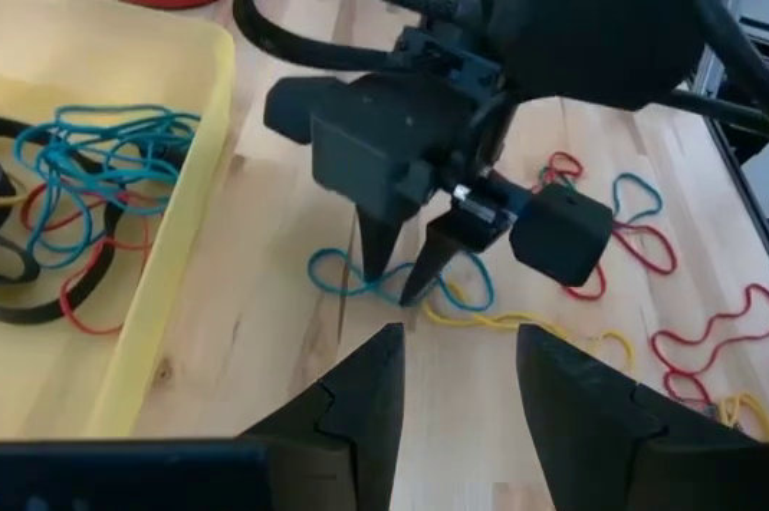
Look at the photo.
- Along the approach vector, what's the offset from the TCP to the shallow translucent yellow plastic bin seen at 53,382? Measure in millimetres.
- about 84 millimetres
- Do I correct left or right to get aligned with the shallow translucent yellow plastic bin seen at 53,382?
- left
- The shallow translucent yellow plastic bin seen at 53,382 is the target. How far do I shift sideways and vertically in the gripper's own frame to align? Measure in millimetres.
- 180 millimetres left and 69 millimetres down
